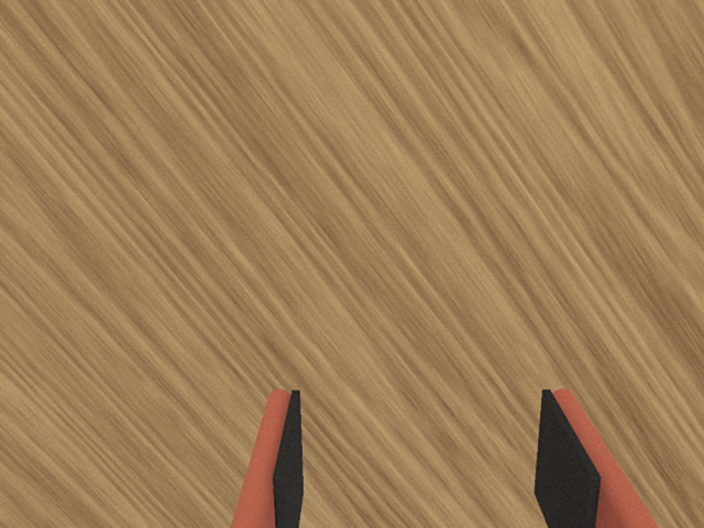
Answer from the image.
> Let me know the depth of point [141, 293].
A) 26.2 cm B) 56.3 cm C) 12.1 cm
A
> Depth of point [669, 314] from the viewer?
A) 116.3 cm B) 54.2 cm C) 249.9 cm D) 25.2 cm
D
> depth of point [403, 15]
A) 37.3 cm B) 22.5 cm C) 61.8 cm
B
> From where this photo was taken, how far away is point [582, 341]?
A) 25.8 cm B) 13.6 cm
A
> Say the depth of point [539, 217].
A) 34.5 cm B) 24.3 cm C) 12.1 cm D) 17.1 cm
B
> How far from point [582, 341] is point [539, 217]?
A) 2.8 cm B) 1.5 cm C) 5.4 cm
C
